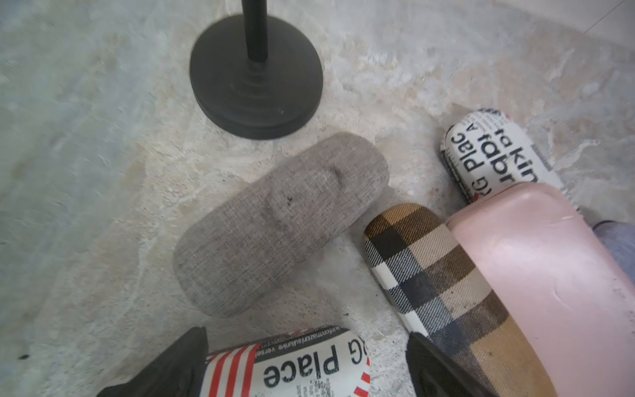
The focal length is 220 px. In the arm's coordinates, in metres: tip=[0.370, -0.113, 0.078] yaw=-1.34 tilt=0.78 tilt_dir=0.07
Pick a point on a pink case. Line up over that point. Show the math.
Pink case: pixel (563, 288)
Spot straight below the gripper: (293, 313)
Gap right in the picture ~ 0.174 m
Gap up in the picture ~ 0.016 m
Picture right, in the arm's axes = (cos(yaw), sin(yaw)) = (cos(-1.34), sin(-1.34)) = (0.229, -0.973)
Picture up, in the arm's axes = (-sin(yaw), cos(yaw)) = (0.973, 0.229)
Move = gap right * picture right + gap up * picture up = 0.174 * (0.229, -0.973) + 0.016 * (0.973, 0.229) = (0.055, -0.166) m
Goal = tip + move = (0.370, -0.113) + (0.055, -0.166) = (0.425, -0.279) m
Distance to move = sqrt(0.055**2 + (-0.166)**2) = 0.175 m
Lined up before the move (within 0.02 m)? 0.175 >= 0.02, so no
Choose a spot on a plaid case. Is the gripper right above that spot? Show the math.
Plaid case: pixel (448, 305)
Spot straight below the gripper: (293, 313)
Gap right in the picture ~ 0.094 m
Gap up in the picture ~ 0.006 m
Picture right, in the arm's axes = (cos(yaw), sin(yaw)) = (cos(-1.34), sin(-1.34)) = (0.229, -0.973)
Picture up, in the arm's axes = (-sin(yaw), cos(yaw)) = (0.973, 0.229)
Move = gap right * picture right + gap up * picture up = 0.094 * (0.229, -0.973) + 0.006 * (0.973, 0.229) = (0.027, -0.090) m
Goal = tip + move = (0.370, -0.113) + (0.027, -0.090) = (0.397, -0.203) m
Distance to move = sqrt(0.027**2 + (-0.090)**2) = 0.094 m
Lined up (within 0.02 m)? 0.094 >= 0.02, so no
